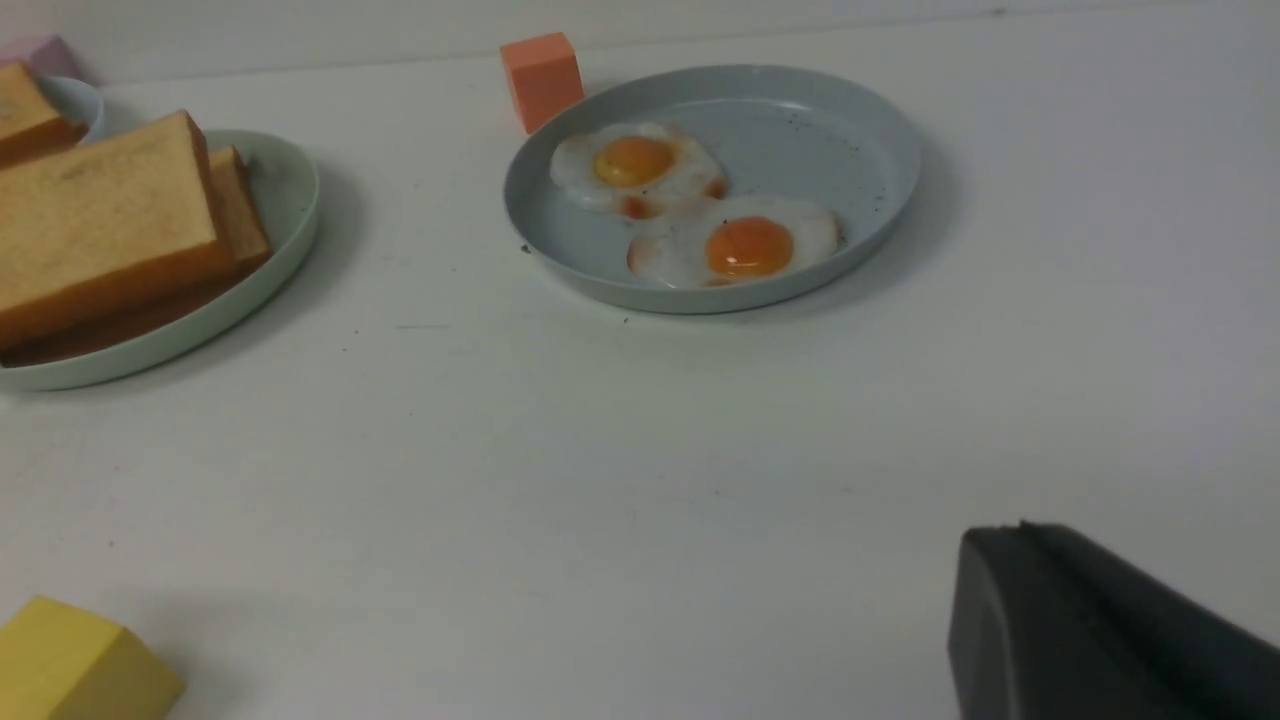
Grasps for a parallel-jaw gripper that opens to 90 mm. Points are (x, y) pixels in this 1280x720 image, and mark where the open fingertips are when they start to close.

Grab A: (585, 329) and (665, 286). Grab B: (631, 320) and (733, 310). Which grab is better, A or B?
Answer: A

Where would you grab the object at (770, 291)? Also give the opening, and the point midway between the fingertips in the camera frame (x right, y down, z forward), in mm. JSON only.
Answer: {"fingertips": [[715, 275], [717, 358]], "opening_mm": 51, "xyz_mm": [23, -24, 359]}

